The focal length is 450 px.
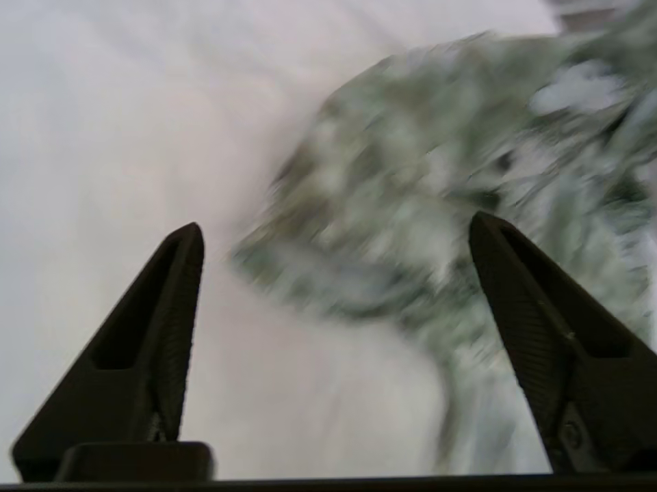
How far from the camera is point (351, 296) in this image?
37.0cm

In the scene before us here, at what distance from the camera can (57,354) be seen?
27.7 cm

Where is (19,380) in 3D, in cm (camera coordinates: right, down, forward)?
(-19.4, 8.4, 26.4)

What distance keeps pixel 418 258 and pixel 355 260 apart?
0.049 metres

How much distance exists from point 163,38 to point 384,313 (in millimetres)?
299

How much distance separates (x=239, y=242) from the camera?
35.2 centimetres

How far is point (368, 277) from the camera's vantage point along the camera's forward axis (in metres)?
0.362

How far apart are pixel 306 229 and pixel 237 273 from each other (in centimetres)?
6.4

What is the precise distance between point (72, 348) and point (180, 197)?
135mm

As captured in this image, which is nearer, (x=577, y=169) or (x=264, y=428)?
(x=264, y=428)

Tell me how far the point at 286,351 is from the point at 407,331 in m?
0.108

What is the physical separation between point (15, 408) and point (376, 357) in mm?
255

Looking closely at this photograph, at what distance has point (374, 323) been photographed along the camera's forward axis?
373 mm

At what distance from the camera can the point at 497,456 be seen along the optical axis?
1.156ft

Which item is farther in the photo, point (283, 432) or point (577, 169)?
point (577, 169)

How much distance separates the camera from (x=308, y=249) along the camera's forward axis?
14.02 inches

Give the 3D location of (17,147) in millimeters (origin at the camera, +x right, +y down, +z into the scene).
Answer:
(-225, -72, 307)

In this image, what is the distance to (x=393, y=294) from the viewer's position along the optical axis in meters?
0.375

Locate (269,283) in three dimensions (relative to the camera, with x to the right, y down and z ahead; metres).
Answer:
(-0.047, 0.030, 0.350)

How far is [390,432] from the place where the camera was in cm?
34.9
